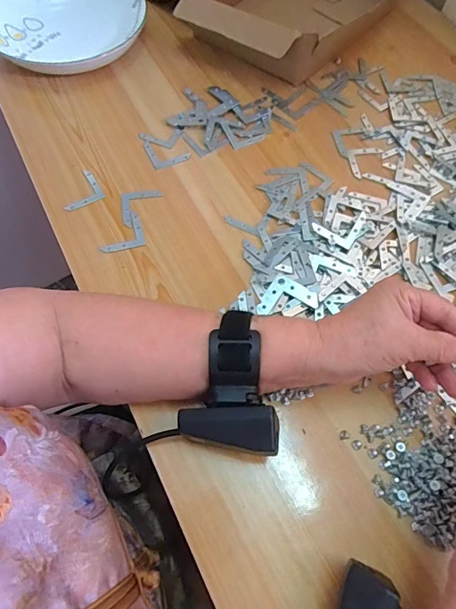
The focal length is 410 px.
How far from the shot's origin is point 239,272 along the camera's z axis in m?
0.391

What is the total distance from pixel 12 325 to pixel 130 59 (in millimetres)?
407

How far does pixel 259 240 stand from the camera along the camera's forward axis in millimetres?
407

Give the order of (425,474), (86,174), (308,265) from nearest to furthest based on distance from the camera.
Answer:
(425,474), (308,265), (86,174)

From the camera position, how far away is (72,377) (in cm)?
29.2

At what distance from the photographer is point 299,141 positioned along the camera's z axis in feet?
1.554

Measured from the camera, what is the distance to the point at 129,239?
1.324 feet

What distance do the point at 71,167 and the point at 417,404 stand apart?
0.406 m

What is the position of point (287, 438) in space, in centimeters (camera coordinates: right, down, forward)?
(4.6, 10.4, 32.4)

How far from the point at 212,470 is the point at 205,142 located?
345 mm

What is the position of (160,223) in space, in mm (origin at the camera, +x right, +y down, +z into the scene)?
(-67, -80, 409)

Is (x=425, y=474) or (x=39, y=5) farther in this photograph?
(x=39, y=5)

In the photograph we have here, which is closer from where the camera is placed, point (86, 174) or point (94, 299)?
point (94, 299)

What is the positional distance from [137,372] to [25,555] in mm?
129

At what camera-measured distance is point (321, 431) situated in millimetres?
328

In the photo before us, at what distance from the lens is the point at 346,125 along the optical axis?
488 millimetres

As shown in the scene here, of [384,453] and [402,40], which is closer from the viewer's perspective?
[384,453]

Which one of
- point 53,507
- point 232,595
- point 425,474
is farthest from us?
point 425,474

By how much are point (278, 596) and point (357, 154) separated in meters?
0.425

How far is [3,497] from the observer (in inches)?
7.14

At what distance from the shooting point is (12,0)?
582 millimetres

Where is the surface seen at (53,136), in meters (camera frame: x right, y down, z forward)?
(-0.194, -0.186, 0.459)

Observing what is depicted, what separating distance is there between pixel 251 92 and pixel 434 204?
25.5cm
